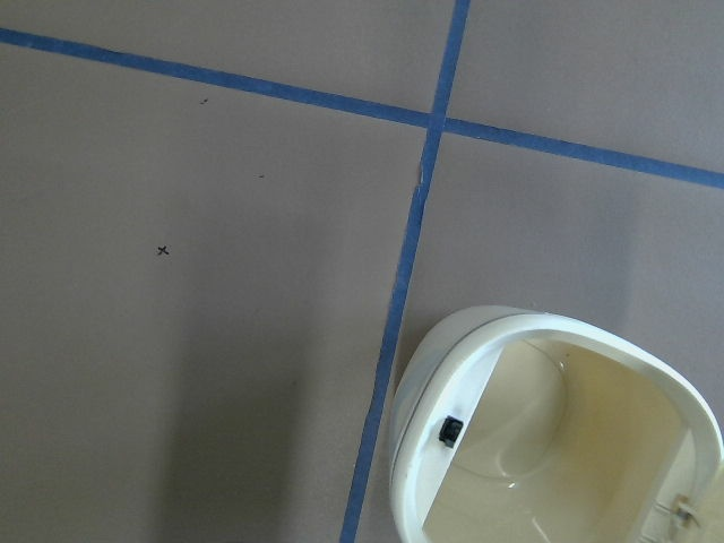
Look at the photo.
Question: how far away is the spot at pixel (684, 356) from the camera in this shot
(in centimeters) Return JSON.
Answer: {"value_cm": 35.8}

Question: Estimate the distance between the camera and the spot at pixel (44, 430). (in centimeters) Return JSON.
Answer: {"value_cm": 36.5}

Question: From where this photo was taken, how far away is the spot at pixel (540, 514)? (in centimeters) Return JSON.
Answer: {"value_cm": 34.9}

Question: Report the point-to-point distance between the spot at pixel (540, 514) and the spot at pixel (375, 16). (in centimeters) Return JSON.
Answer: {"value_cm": 35.5}

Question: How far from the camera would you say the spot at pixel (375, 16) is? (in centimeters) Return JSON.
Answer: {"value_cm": 35.9}

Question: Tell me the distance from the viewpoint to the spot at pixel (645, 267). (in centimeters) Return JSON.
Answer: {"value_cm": 35.8}

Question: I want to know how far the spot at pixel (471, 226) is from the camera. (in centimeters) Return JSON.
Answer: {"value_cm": 35.9}

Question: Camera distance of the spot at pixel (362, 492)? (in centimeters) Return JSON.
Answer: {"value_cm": 36.2}

